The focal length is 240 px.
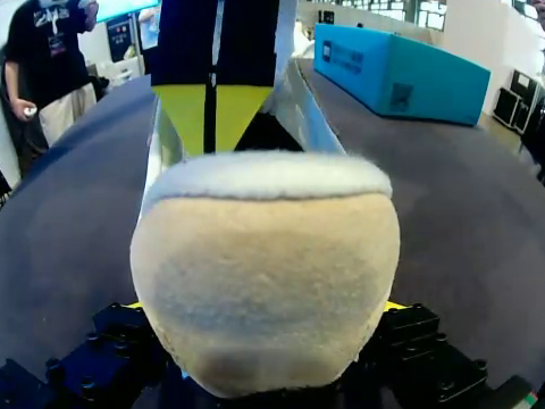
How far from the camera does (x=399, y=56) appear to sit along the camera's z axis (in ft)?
0.90

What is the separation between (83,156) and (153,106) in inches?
7.24

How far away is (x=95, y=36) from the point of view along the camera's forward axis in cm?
258.0

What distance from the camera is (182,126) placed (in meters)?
0.08

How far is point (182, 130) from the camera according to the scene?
83mm

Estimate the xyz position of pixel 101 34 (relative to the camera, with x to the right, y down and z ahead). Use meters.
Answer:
(-3.166, -3.195, 2.727)

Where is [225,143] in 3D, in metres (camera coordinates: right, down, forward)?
(-0.018, -0.023, 0.088)

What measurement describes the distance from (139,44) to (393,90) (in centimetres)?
359.1

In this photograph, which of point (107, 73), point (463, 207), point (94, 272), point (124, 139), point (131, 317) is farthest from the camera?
point (107, 73)

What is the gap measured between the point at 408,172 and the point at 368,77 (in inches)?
8.37

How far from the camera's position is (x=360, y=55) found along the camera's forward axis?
0.35m

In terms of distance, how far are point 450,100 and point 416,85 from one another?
103 millimetres

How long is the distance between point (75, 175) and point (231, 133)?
29.6 centimetres

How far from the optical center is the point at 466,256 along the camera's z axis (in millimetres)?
150

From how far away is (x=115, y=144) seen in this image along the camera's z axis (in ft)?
0.96

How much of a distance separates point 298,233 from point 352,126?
0.31 meters

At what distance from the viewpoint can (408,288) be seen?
13.7 cm

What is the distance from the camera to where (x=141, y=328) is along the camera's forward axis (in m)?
0.06

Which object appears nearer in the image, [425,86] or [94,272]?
[94,272]

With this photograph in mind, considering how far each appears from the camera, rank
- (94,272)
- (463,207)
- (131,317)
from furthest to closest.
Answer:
(463,207) → (94,272) → (131,317)

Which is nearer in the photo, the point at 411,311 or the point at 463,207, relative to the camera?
the point at 411,311

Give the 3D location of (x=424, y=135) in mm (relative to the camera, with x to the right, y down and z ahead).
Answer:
(235, -107, 306)

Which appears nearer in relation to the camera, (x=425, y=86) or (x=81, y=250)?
(x=81, y=250)
